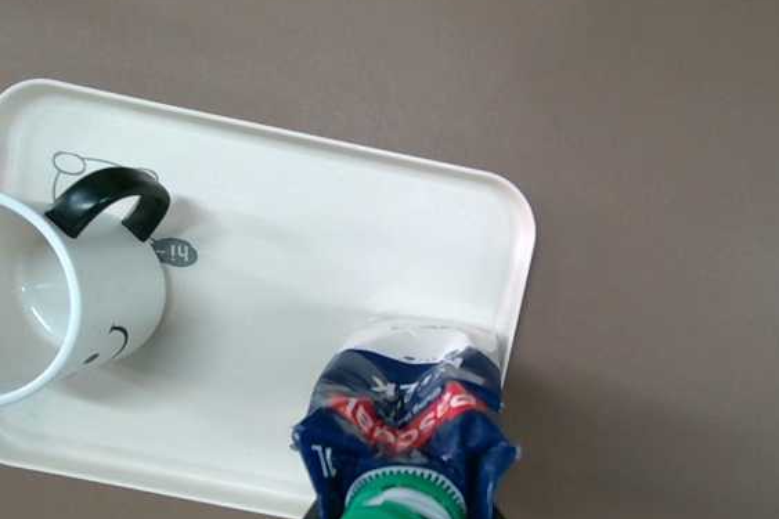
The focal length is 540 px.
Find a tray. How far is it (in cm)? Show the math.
Pixel: (294, 238)
Edge pixels: (201, 499), (275, 129)
Span in pixels = √((275 − 201)² + (499 − 129)²) = 377 px
Physical span ≈ 22.7 cm
Depth = focal length × physical span / span in pixels = 540 × 22.7 / 377 = 32.5 cm
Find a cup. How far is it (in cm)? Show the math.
Pixel: (80, 273)
Edge pixels: (85, 177), (85, 368)
Span in pixels = 368 − 177 = 191 px
Physical span ≈ 8.8 cm
Depth = focal length × physical span / span in pixels = 540 × 8.8 / 191 = 24.9 cm
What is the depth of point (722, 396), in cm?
32.8
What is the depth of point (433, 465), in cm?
12.7
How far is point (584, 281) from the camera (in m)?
0.32
